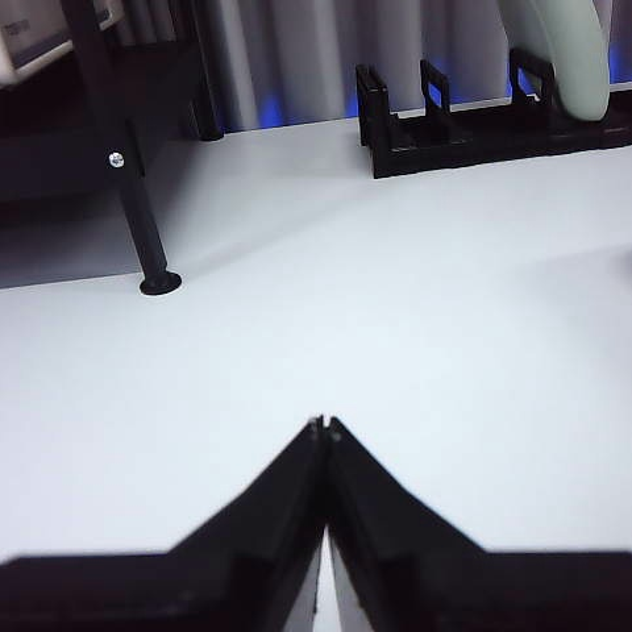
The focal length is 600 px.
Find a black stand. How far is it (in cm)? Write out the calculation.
Position in the image: (441, 138)
Edge pixels: (541, 60), (551, 154)
Size in pixels = √((551 - 541)² + (154 - 60)²) = 95 px
Physical size ≈ 8.4 cm
Depth = focal length · physical size / size in pixels = 600 · 8.4 / 95 = 53.1 cm
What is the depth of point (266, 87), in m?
0.74
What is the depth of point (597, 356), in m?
0.31
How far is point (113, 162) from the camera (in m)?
0.36
